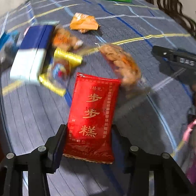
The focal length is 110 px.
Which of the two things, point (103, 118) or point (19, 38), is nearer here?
point (103, 118)

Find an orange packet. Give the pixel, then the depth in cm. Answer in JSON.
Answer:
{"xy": [83, 22], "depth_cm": 16.8}

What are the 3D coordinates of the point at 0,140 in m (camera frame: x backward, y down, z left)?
(-0.100, 0.059, 0.132)

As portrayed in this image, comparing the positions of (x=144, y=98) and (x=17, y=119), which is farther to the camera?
(x=144, y=98)

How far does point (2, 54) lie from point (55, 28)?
0.11 m

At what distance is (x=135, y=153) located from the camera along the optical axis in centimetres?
7.1

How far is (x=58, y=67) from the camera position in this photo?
0.13 m

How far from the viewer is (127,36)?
0.21 m

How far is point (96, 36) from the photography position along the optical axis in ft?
0.63

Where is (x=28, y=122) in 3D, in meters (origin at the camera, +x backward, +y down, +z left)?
(-0.118, 0.031, 0.087)

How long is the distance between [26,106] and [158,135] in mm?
185

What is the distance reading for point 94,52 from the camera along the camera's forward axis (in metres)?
0.17

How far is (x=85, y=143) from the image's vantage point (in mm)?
101

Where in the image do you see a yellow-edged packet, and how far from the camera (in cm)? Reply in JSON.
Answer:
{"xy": [60, 68], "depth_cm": 12.9}

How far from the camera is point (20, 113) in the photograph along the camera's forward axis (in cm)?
12.1

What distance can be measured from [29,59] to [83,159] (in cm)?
14.7

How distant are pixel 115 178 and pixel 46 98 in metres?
0.13

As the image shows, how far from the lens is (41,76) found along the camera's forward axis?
0.13m

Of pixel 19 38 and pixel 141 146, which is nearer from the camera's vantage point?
pixel 141 146
